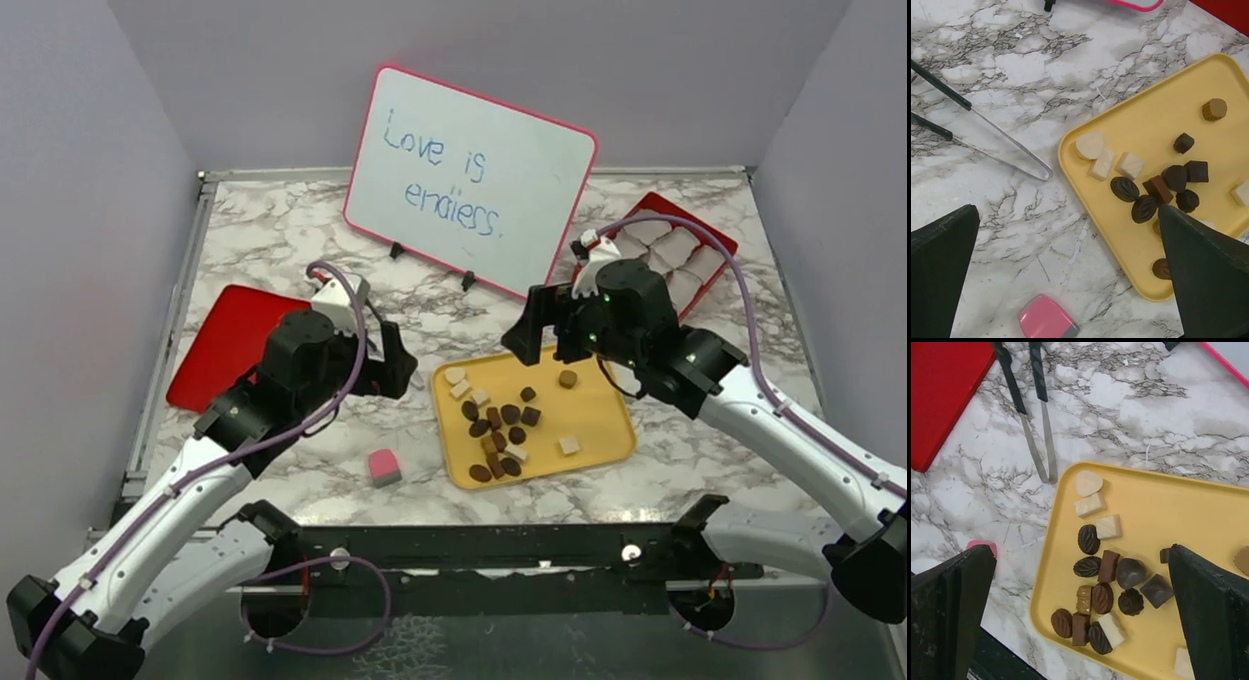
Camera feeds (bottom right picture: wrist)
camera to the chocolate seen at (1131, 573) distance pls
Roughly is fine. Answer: about 323 mm
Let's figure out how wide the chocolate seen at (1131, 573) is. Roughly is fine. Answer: about 33 mm
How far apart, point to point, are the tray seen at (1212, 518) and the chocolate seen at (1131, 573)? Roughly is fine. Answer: about 101 mm
